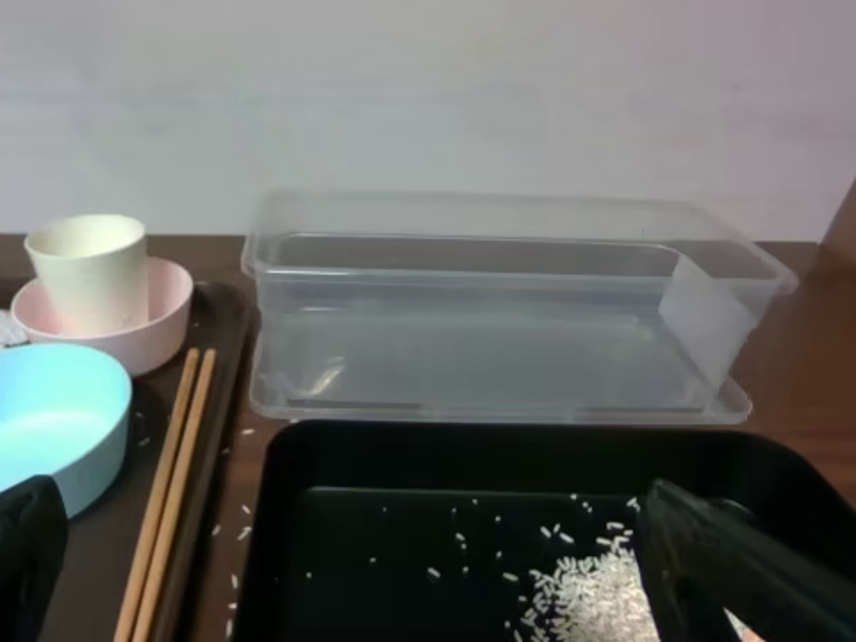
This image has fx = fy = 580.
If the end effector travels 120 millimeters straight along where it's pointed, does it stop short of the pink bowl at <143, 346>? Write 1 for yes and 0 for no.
1
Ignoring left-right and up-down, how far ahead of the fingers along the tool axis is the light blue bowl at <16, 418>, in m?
0.213 meters
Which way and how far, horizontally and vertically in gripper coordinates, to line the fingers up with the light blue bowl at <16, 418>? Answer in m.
0.195 meters left, 0.125 meters down
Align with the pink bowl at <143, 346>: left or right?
left
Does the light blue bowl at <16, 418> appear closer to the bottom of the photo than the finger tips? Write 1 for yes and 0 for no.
0
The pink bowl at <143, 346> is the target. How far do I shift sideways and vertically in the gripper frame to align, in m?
0.133 meters left, 0.104 meters down
